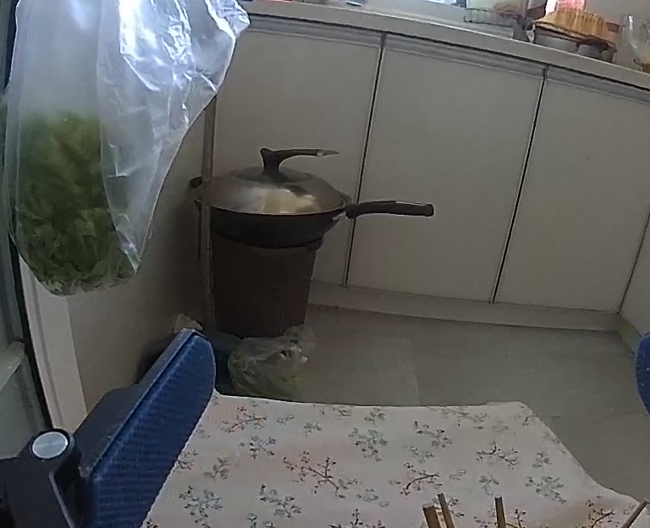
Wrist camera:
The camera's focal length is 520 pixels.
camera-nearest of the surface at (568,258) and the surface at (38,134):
the surface at (38,134)
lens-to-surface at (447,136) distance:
119.7 centimetres
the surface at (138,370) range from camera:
100.1 centimetres
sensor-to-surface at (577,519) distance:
48.8 centimetres
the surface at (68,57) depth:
26.3 centimetres
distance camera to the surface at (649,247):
122.9 centimetres
